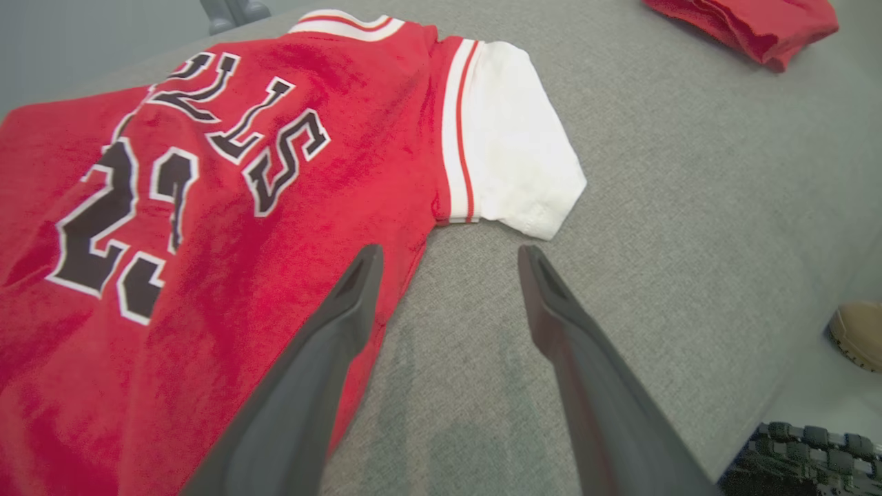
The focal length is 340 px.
Can you estimate how wide the white sleeve actually is in centimetres? Roughly is fine. Reply in plain English. -> Maybe 7 cm.
If you measured from the camera, would the jersey or the white sleeve be closer? Reply in plain English. -> The closer one is the jersey.
